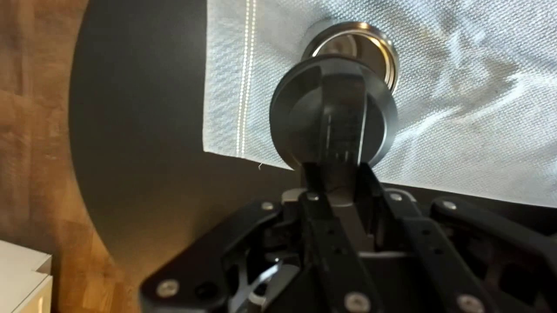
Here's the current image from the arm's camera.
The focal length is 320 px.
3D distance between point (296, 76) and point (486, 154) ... 45.6 centimetres
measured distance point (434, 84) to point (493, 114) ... 10.4 centimetres
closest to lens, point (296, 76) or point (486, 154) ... point (296, 76)
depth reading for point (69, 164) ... 136.8 centimetres
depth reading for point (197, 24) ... 44.4 centimetres
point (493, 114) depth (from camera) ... 47.1 centimetres
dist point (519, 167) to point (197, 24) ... 53.3 centimetres
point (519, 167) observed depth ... 50.2 centimetres
